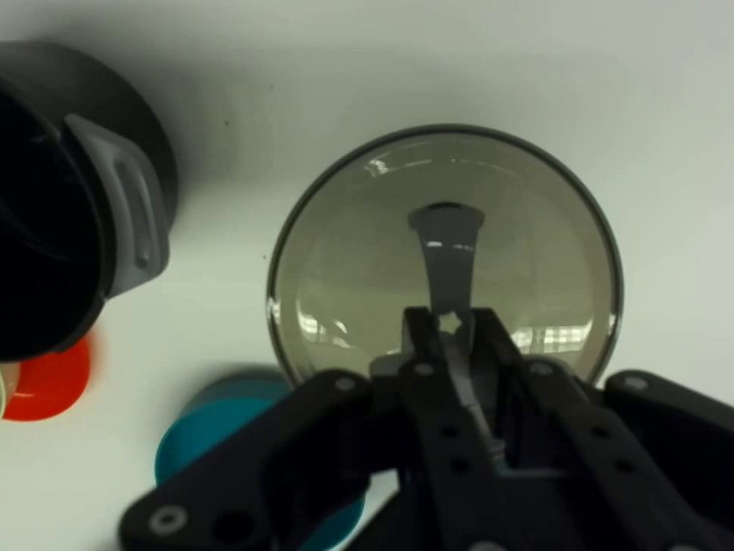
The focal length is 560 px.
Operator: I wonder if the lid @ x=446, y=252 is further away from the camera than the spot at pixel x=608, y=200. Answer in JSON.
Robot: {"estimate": false}
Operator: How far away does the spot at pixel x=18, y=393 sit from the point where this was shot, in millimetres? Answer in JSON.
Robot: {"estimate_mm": 301}
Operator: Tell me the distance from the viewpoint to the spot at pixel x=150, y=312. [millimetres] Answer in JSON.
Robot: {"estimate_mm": 292}
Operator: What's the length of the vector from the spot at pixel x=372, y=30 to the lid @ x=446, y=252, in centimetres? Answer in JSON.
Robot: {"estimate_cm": 11.7}
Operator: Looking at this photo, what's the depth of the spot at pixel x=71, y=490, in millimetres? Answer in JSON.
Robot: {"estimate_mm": 345}
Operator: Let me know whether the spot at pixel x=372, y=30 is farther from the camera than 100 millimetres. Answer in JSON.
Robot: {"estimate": true}
